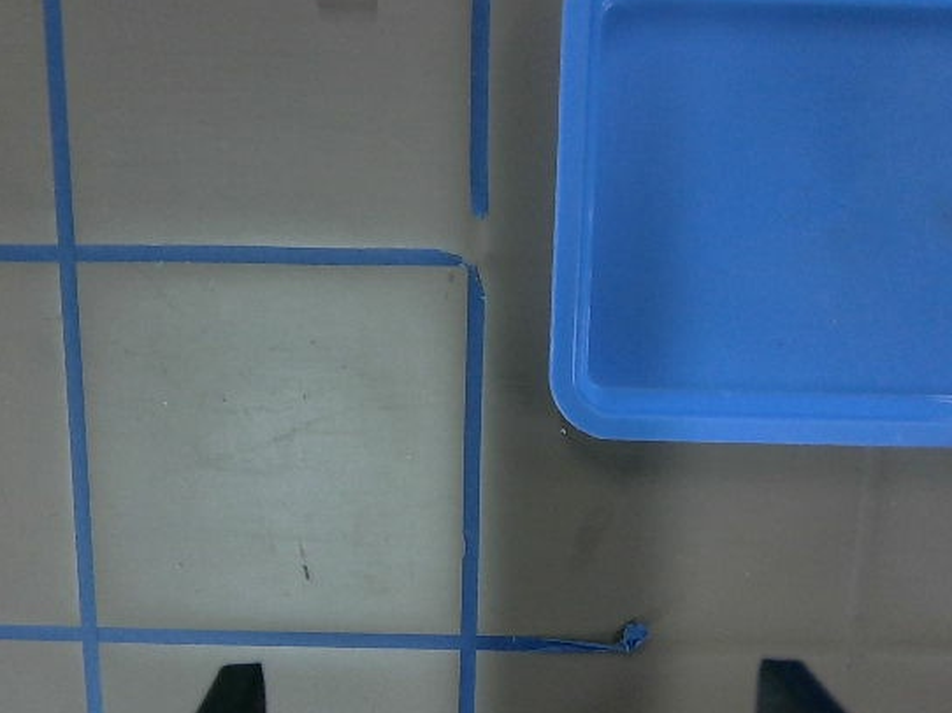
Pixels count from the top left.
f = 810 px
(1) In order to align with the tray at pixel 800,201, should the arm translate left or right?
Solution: right
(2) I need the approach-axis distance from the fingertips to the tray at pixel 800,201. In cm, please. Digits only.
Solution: 32.5
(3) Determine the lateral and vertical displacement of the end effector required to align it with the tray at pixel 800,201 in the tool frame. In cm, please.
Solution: right 18.4, up 12.4
